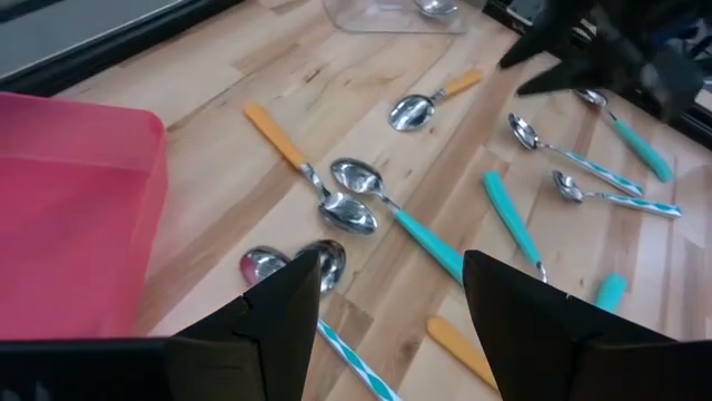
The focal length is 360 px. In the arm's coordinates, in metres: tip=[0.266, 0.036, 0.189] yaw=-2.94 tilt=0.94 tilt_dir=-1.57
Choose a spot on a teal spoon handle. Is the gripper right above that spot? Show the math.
Teal spoon handle: pixel (495, 188)
Going straight down, the gripper lands at: (305, 364)
Gap right in the image ≈ 0.193 m
Gap up in the image ≈ 0.185 m
Image right, in the arm's axes = (cos(yaw), sin(yaw)) = (cos(-2.94), sin(-2.94)) = (-0.980, -0.200)
Image up, in the arm's axes = (-sin(yaw), cos(yaw)) = (0.200, -0.980)
Move = gap right × image right + gap up × image up = 0.193 × (-0.980, -0.200) + 0.185 × (0.200, -0.980) = (-0.152, -0.220) m
Goal = tip + move = (0.266, 0.036) + (-0.152, -0.220) = (0.114, -0.184) m
Distance to move = √((-0.152)² + (-0.220)²) = 0.267 m
Lined up (within 0.02 m)? 0.267 ≥ 0.02, so no
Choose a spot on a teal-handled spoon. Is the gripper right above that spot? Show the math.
Teal-handled spoon: pixel (357, 176)
Going straight down, the gripper lands at: (305, 364)
Gap right in the image ≈ 0.037 m
Gap up in the image ≈ 0.178 m
Image right, in the arm's axes = (cos(yaw), sin(yaw)) = (cos(-2.94), sin(-2.94)) = (-0.980, -0.200)
Image up, in the arm's axes = (-sin(yaw), cos(yaw)) = (0.200, -0.980)
Move = gap right × image right + gap up × image up = 0.037 × (-0.980, -0.200) + 0.178 × (0.200, -0.980) = (-0.001, -0.182) m
Goal = tip + move = (0.266, 0.036) + (-0.001, -0.182) = (0.265, -0.146) m
Distance to move = √((-0.001)² + (-0.182)²) = 0.182 m
Lined up (within 0.02 m)? 0.182 ≥ 0.02, so no
